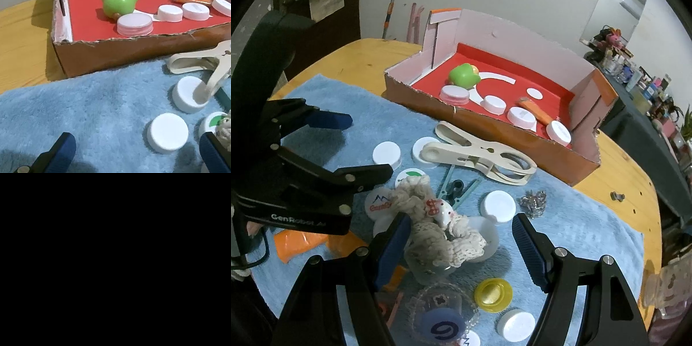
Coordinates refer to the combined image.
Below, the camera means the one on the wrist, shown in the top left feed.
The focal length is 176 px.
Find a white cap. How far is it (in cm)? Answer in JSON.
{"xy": [167, 136], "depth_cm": 11.8}
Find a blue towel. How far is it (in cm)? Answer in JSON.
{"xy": [22, 131], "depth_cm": 11.9}
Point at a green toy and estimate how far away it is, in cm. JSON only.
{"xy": [120, 1], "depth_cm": 18.4}
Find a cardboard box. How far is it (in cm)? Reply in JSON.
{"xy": [131, 56], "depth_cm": 15.1}
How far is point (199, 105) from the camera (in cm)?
13.3
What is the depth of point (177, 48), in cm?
15.7
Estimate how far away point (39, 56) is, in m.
0.175
